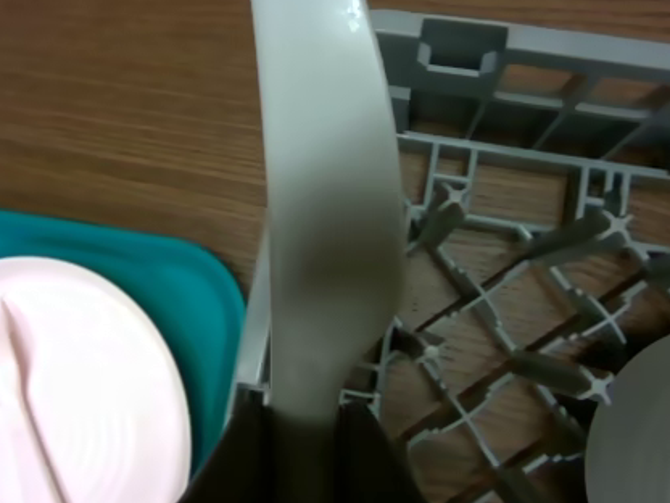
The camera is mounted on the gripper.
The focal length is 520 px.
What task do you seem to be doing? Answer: I seem to be moving a utensil between a dish rack and a place setting.
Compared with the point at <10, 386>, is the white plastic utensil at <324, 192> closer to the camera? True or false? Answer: True
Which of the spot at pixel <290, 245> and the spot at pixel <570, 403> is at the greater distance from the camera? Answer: Checking the spot at pixel <290, 245> against the spot at pixel <570, 403>, the farther from the camera turns out to be the spot at pixel <570, 403>.
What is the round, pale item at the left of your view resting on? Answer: A teal tray
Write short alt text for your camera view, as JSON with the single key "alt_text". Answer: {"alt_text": "A pale knife-shaped utensil held above a gray rack on a wooden surface, with a pale plate on a teal tray at the left."}
